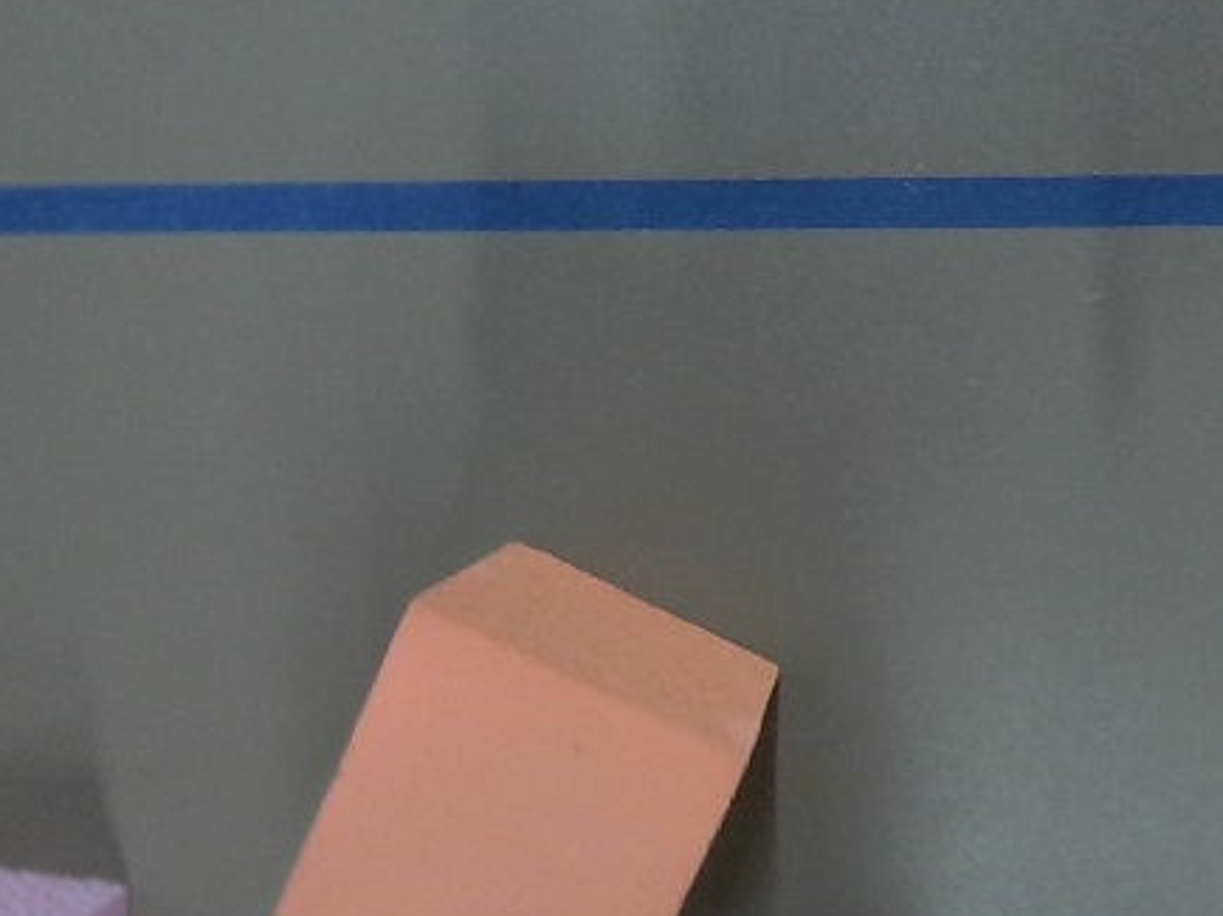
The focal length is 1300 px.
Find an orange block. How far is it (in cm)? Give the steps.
Location: (548, 756)
Endpoints: (356, 728), (692, 881)
Apparent size = √((692 − 356)² + (881 − 728)²) = 369 px
True size ≈ 5.9 cm
Depth = focal length × true size ÷ apparent size = 1300 × 5.9 ÷ 369 = 20.8 cm
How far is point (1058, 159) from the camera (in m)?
0.26
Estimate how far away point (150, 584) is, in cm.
27.8
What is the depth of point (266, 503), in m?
0.28
